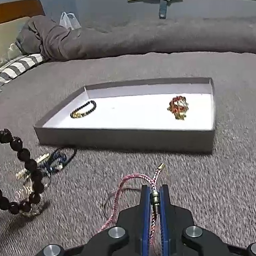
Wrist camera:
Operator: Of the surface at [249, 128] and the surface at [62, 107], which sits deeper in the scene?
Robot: It would be the surface at [62, 107].
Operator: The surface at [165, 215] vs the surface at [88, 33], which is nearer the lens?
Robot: Pretty sure it's the surface at [165, 215].
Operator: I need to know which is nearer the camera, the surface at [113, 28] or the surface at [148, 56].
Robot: The surface at [148, 56], by the look of it.
